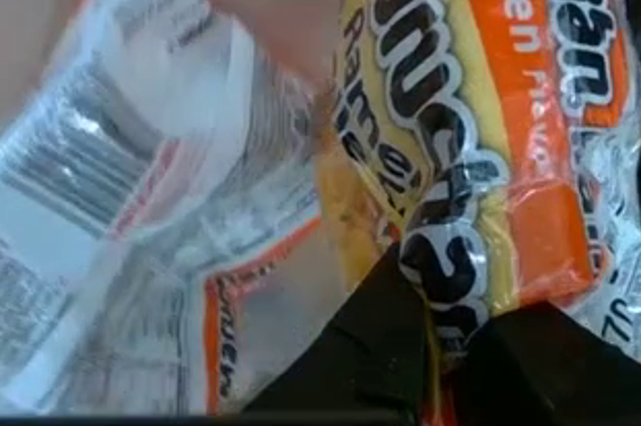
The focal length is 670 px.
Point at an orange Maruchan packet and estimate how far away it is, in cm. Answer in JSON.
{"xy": [477, 167], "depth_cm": 8.3}
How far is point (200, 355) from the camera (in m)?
0.17
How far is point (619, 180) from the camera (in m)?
0.09
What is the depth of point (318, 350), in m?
0.07
